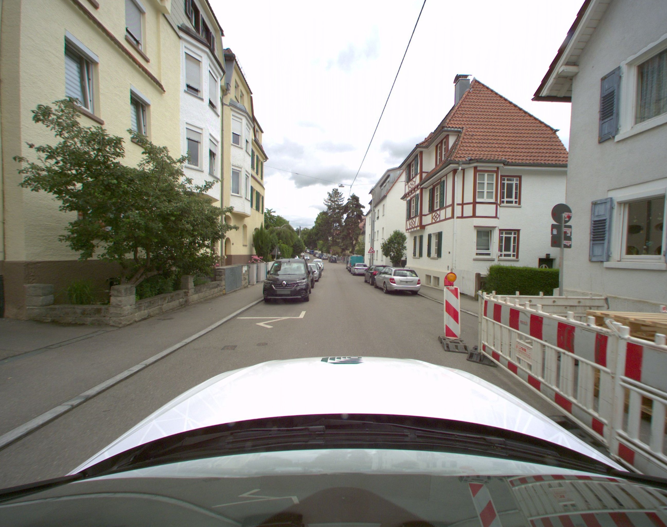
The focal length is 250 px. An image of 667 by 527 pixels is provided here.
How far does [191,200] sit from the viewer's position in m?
6.71

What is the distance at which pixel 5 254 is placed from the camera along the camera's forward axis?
5385 mm

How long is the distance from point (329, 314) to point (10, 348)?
6.15 meters

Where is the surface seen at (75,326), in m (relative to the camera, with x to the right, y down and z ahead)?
(-5.65, 1.36, 5.36)

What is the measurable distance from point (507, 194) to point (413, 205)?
6.57 m

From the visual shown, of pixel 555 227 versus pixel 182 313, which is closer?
pixel 555 227

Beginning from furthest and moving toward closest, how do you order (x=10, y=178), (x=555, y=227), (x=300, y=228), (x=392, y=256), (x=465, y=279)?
(x=300, y=228) → (x=392, y=256) → (x=465, y=279) → (x=10, y=178) → (x=555, y=227)

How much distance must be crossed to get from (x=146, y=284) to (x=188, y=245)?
161cm

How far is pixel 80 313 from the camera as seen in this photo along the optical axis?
18.2 feet

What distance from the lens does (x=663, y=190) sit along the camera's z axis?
507 cm

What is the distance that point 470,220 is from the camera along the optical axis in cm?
1361

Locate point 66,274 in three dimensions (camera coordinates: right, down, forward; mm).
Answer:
(-6788, 302, 6244)

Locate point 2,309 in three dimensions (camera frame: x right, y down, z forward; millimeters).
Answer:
(-7344, 1030, 5463)

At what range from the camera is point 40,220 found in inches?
224

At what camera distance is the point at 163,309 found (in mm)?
6892

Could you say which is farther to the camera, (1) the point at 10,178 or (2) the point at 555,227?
(1) the point at 10,178

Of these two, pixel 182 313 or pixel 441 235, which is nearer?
pixel 182 313

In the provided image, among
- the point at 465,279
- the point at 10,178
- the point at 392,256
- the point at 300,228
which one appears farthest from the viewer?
the point at 300,228

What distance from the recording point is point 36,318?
214 inches

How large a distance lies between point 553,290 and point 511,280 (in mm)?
4175

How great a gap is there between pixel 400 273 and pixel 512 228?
6.97 meters

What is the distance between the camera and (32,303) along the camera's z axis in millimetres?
5460

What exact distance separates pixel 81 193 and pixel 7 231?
1.85m
